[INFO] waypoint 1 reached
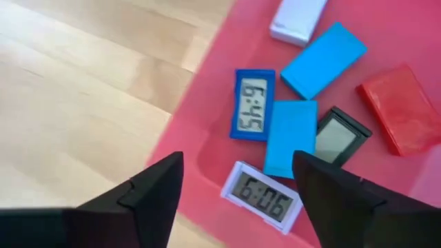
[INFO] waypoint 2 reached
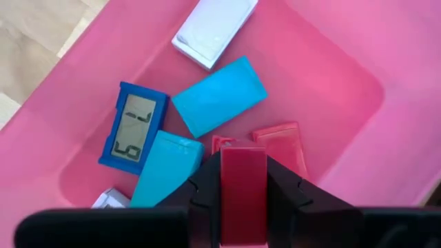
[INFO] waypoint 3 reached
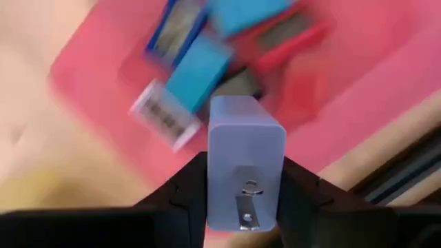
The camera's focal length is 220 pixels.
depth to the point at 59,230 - 3.6 cm
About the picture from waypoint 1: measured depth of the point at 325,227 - 8.0 cm
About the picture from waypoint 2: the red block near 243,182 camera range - 8.1 cm
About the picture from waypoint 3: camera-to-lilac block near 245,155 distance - 8.0 cm
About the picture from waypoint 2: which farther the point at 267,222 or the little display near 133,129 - the little display near 133,129
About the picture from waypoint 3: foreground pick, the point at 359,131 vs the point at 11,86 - the point at 359,131
